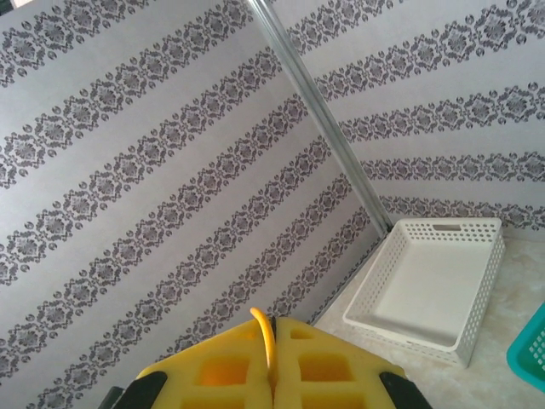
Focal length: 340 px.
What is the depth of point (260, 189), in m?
0.864
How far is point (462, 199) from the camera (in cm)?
79.8
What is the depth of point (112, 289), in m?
0.709
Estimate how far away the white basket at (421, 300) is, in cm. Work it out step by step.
Actual size ≈ 26.0 cm
Edge pixels: (376, 260), (489, 296)
Size in pixels = sqrt((489 - 376)^2 + (296 - 260)^2) = 119 px
Depth = focal length * actual size / size in pixels = 340 * 26.0 / 119 = 74.3 cm
